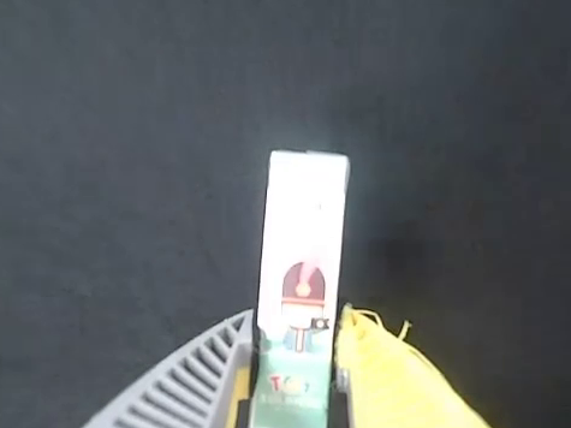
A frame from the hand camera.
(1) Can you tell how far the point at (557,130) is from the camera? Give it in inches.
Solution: 6.6 in.
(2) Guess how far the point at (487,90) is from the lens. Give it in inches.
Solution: 6.6 in.
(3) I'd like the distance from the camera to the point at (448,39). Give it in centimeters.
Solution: 16.8 cm.
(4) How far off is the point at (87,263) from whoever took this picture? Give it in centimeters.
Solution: 17.7 cm.
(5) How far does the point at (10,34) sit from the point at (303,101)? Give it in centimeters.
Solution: 9.7 cm.
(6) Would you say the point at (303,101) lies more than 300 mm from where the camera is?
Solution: No.
